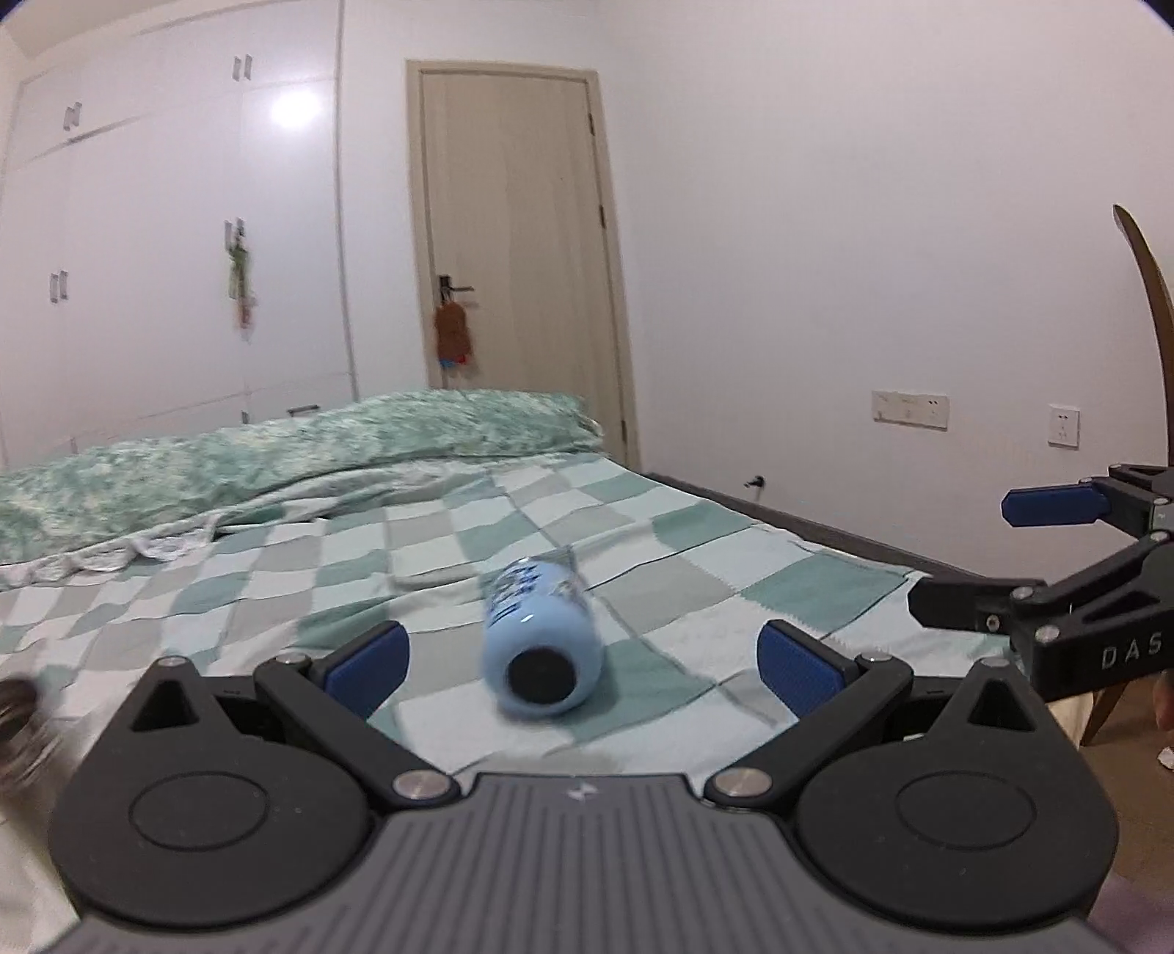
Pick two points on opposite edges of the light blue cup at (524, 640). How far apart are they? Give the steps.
Physical size ≈ 7.5 cm
Edges: (482, 652), (595, 622)
Size in pixels = √((595 - 482)² + (652 - 622)²) = 117 px
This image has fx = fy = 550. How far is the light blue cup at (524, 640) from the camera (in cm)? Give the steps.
Depth = focal length × physical size / size in pixels = 550 × 7.5 / 117 = 35.3 cm
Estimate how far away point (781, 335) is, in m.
1.677
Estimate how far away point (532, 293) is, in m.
2.228
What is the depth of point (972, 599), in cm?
13.6
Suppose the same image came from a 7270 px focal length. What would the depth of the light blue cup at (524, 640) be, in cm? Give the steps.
Depth = focal length × physical size / size in pixels = 7270 × 7.5 / 117 = 466.0 cm
